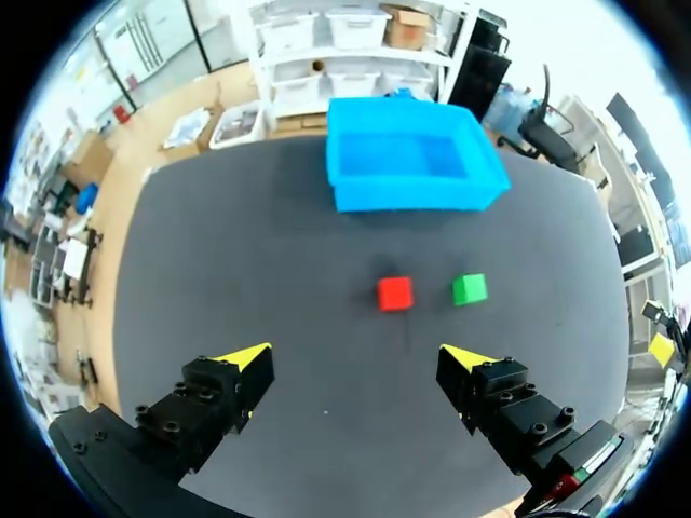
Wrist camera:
[request] From the camera, how far is the spot at (401, 383)? [centimeters] No need to be exact.
[reply] About 23 cm
[request] How far away does the spot at (224, 136) sit from the point where this was shot? [centimeters] No need to be exact.
[reply] About 110 cm
[request] Seen from the camera, which is farther off, the spot at (394, 431) or the spot at (311, 187)?
[reply] The spot at (311, 187)
[request] what is distance of the spot at (479, 307) to the camera
[centimeters] No need to be exact.
[reply] About 26 cm
[request] Estimate the camera's range to the spot at (491, 99). [centimeters] No need to be exact.
[reply] About 109 cm
[request] please estimate depth for the spot at (376, 371)
[centimeters] No need to be exact.
[reply] About 23 cm
[request] Roughly how far is the spot at (401, 383) from the spot at (224, 136) in the actual scene? [centimeters] No need to be exact.
[reply] About 156 cm
